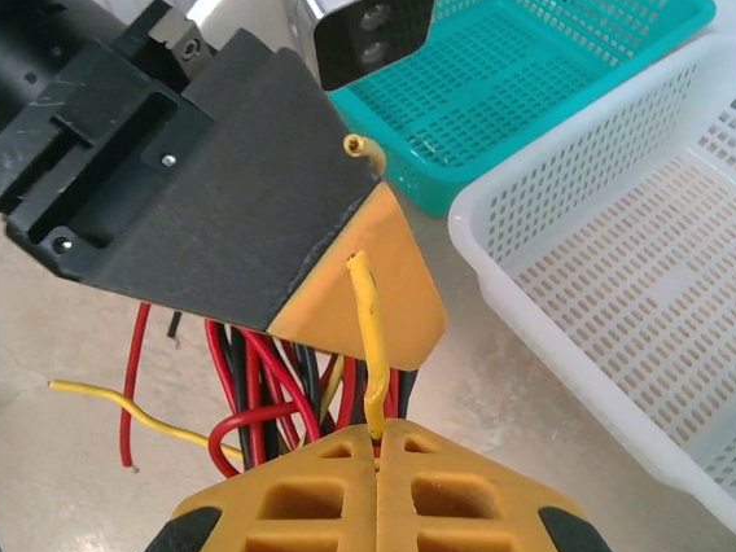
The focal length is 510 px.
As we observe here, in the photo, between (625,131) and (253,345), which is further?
(625,131)

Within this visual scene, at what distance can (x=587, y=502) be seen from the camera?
0.35 metres

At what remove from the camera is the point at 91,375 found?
1.279ft

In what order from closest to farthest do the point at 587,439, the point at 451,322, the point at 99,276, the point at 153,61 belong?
the point at 99,276
the point at 153,61
the point at 587,439
the point at 451,322

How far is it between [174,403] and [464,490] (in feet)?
1.15

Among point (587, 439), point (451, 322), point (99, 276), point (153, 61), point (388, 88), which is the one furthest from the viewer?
point (388, 88)

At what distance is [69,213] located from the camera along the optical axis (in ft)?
0.34

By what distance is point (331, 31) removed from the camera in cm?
14.8

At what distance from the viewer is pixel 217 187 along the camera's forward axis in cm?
9.6

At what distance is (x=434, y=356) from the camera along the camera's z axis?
39.8 centimetres

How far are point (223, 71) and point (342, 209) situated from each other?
38 millimetres

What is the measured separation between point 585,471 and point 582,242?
188mm

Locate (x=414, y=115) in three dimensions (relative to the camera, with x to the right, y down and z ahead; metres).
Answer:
(0.047, -0.163, 0.514)

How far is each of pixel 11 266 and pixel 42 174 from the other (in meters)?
0.40

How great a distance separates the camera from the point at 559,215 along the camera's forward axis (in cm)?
43.3

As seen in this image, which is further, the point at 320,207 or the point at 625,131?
the point at 625,131

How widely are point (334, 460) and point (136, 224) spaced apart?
0.183 feet

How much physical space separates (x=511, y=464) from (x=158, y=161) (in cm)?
33.4

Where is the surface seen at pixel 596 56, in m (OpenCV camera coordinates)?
(0.250, -0.240, 0.543)

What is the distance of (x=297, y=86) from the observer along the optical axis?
100 millimetres

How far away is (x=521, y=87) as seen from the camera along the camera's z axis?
0.54 m

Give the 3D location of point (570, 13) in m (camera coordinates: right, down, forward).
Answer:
(0.224, -0.290, 0.549)

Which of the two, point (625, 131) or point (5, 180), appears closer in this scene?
point (5, 180)
